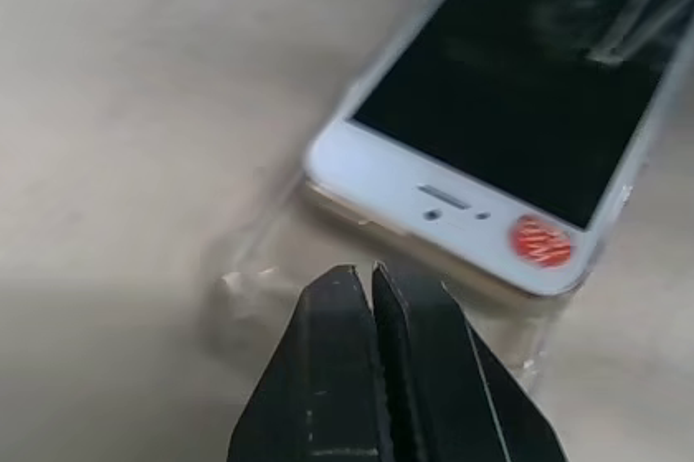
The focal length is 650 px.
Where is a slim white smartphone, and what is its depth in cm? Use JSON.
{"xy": [494, 154], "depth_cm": 12.8}
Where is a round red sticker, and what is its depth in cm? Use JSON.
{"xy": [542, 245], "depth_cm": 11.7}
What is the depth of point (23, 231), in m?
0.14
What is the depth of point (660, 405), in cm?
11.4
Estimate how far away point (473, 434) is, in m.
0.06
